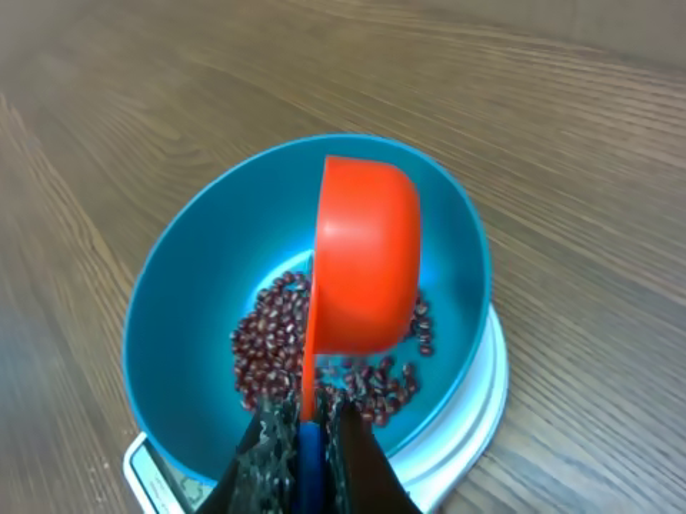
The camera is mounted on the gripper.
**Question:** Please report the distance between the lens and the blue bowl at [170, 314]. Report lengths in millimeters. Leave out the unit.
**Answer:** 234

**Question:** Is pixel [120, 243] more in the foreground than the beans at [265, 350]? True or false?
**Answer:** False

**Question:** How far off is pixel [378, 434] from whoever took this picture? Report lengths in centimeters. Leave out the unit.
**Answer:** 20.7

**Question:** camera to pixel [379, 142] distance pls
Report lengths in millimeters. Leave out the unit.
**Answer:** 222

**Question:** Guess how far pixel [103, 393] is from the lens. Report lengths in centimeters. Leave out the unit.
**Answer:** 32.5

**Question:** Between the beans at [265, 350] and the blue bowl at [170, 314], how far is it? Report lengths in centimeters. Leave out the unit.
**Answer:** 5.3

